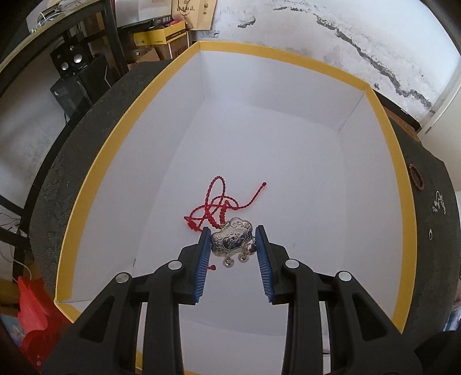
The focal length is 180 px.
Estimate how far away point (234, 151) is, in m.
0.22
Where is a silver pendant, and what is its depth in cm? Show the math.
Position in the image: (236, 238)
Edge pixels: (218, 256), (252, 229)
Span in pixels = √((252 - 218)² + (256 - 229)²) = 43 px
Physical span ≈ 3.0 cm
Distance = focal length × physical span / span in pixels = 180 × 3.0 / 43 = 12.6 cm
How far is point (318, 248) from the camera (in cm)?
17.4
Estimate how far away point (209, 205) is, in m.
0.19
